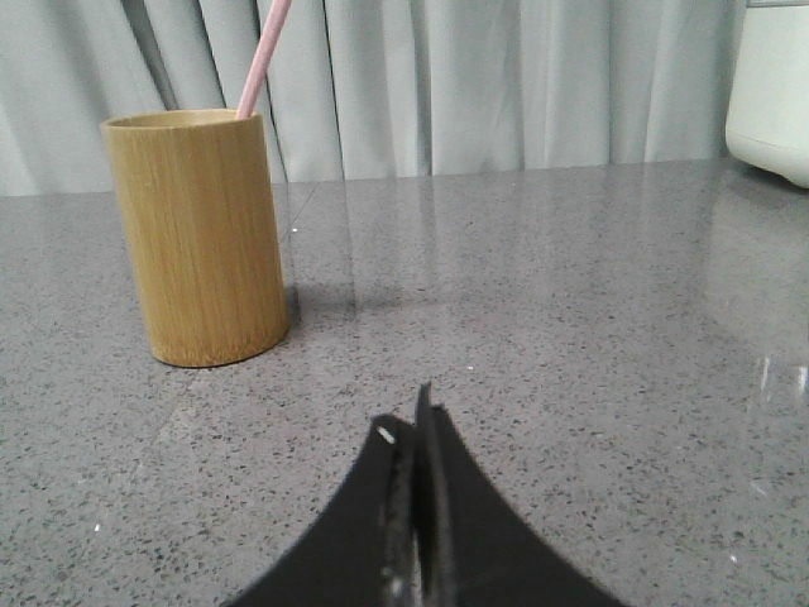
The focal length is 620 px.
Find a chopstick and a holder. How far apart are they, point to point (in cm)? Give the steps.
Chopstick: at (264, 57), depth ≈ 31.2 cm
Holder: at (201, 234), depth ≈ 31.7 cm
Gap in the image plane ≈ 9.4 cm
Depth gap = 31.7 - 31.2 = 0.5 cm
Distance = √(gap in the image plane² + depth gap²) = √(9.4² + 0.5²) = 9.4 cm
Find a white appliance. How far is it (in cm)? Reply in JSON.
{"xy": [771, 84], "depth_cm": 59.0}
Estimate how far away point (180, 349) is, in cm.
34.2
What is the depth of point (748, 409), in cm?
28.0
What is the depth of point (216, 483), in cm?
25.5
